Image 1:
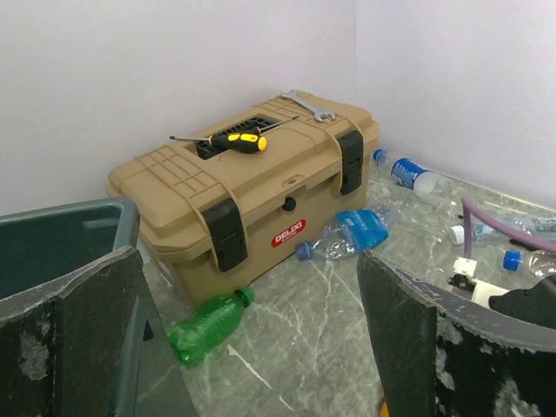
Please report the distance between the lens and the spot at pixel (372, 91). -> ~94.7 centimeters
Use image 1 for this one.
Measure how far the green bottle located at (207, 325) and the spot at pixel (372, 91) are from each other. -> ~70.2 centimeters
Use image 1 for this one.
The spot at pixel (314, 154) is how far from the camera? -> ~60.6 centimeters
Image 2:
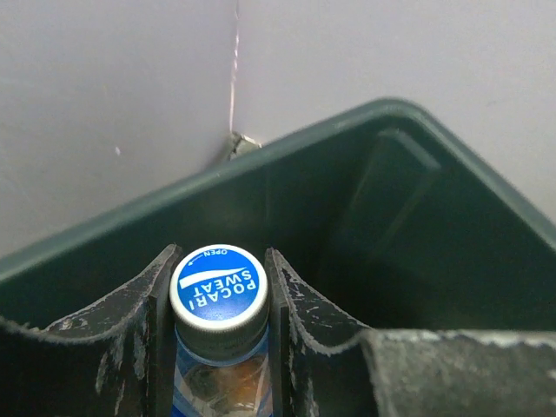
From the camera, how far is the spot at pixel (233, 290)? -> ~9.7 centimeters
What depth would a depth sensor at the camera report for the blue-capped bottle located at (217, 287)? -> ~9.9 centimeters
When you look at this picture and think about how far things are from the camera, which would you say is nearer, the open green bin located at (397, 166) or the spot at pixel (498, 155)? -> the open green bin located at (397, 166)
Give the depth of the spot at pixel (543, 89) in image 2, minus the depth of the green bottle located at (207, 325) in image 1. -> -16.2 centimeters
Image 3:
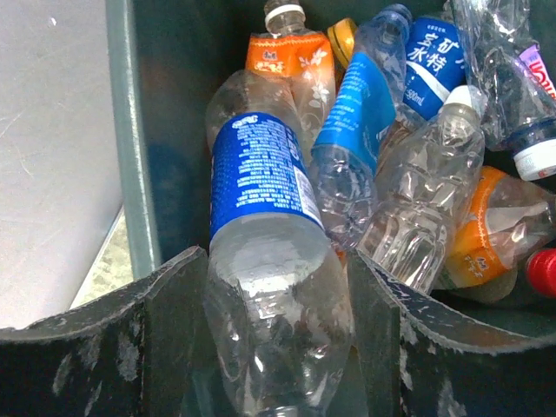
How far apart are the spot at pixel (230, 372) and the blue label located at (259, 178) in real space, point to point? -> ~7.9 centimeters
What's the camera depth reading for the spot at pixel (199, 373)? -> ~14.8 centimeters
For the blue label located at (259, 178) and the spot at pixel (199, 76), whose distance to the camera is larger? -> the spot at pixel (199, 76)
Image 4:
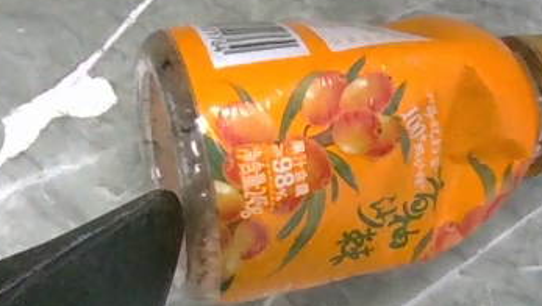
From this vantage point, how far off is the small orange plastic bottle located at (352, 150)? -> ~14.4 centimeters
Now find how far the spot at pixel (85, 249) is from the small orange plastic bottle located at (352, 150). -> ~5.6 centimeters
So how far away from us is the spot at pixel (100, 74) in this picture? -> ~19.4 centimeters
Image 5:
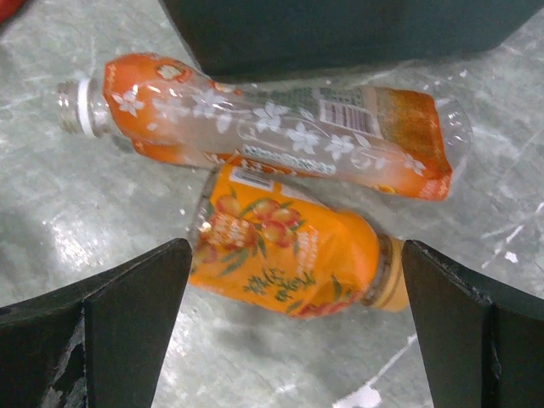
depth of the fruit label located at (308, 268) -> ~17.2 centimeters
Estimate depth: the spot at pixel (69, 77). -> ~24.4 centimeters
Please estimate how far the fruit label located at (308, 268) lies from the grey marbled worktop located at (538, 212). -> ~16.9 centimeters
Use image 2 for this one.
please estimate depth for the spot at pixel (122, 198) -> ~39.3 centimeters
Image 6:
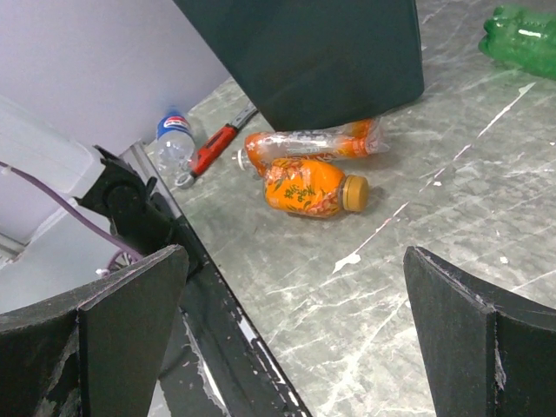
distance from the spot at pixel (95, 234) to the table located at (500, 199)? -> ~61.2 centimeters
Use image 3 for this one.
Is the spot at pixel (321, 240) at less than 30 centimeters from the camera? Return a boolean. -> true
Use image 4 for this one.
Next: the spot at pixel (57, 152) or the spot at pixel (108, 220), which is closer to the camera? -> the spot at pixel (108, 220)
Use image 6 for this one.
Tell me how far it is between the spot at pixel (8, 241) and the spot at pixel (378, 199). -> ~67.9 centimeters
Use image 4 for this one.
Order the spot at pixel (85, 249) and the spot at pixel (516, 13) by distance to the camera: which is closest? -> the spot at pixel (85, 249)
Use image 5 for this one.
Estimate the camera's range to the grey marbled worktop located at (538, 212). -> ~22.5 centimeters
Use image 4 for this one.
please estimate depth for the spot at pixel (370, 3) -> ~20.3 centimeters
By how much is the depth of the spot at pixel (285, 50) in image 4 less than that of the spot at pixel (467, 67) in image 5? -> 9.7 centimeters
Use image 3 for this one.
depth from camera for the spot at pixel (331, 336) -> ~13.4 centimeters
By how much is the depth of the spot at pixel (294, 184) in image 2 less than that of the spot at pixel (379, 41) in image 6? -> 19.7 centimeters
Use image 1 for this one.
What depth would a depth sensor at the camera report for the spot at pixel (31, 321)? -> ~7.7 centimeters
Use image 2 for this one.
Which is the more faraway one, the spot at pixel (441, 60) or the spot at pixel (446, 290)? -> the spot at pixel (441, 60)
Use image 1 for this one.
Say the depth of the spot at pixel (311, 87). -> ~87.0 centimeters
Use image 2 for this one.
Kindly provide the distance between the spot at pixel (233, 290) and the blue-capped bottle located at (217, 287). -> ~0.5 centimeters
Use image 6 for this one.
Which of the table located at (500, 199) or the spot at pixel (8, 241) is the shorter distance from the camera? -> the table located at (500, 199)
